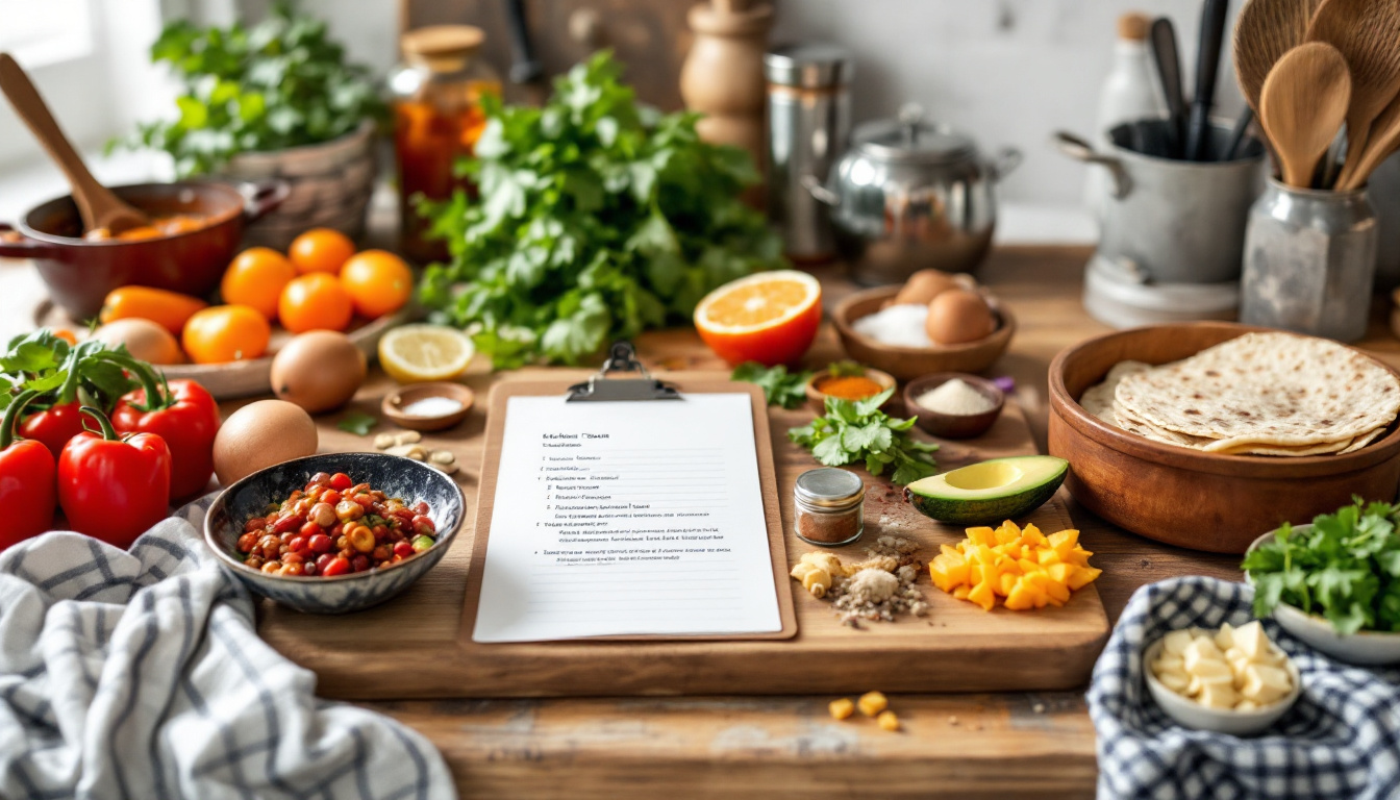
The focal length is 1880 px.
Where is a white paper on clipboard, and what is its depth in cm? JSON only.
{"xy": [626, 523], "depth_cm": 124.9}
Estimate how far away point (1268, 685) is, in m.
1.106
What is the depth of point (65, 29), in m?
1.735
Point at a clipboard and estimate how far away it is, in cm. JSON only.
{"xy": [629, 393], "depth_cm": 136.8}
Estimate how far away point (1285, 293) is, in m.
1.423
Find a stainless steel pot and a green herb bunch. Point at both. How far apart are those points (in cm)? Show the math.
Stainless steel pot: at (913, 199), depth ≈ 154.5 cm
Green herb bunch: at (590, 224), depth ≈ 149.6 cm
Gap across the image ≈ 26.4 cm
Depth gap = 154.5 − 149.6 = 4.9 cm
Straight-line distance = √(gap across the image² + depth gap²) = √(26.4² + 4.9²) = 26.9 cm
